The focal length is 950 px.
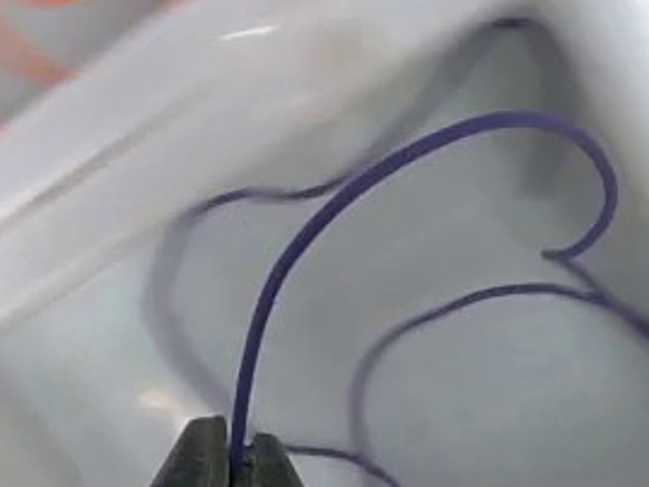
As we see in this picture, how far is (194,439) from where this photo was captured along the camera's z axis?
0.133m

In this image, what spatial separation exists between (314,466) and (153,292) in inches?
2.09

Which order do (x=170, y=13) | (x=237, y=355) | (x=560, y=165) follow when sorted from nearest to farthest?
(x=170, y=13) → (x=560, y=165) → (x=237, y=355)

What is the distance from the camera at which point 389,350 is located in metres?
0.203

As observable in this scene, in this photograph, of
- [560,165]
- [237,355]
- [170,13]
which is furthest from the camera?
[237,355]

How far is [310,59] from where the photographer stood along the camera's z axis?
0.117 metres

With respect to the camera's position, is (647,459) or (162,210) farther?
(647,459)

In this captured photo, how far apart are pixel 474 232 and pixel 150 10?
79mm

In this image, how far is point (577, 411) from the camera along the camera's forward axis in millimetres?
198

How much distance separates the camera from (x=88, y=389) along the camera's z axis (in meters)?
0.217

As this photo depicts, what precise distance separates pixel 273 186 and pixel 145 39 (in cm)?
8.1

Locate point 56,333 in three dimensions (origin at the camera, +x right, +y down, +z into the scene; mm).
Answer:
(-63, 21, 216)

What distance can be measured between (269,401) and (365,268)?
38mm

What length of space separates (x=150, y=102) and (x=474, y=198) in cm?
8.9

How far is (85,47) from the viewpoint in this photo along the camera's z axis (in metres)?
0.199

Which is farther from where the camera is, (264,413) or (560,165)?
(264,413)

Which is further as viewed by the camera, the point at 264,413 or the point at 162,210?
the point at 264,413

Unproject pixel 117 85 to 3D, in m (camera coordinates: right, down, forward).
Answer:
(-0.027, -0.020, 0.121)

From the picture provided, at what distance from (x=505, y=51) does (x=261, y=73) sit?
3.14 inches

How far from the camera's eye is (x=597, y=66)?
11.5 centimetres

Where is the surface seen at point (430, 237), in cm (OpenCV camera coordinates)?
(2.1, -0.1, 19.6)

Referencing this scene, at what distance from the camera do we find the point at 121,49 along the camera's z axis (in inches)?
4.76

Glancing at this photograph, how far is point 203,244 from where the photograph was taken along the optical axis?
0.205 m
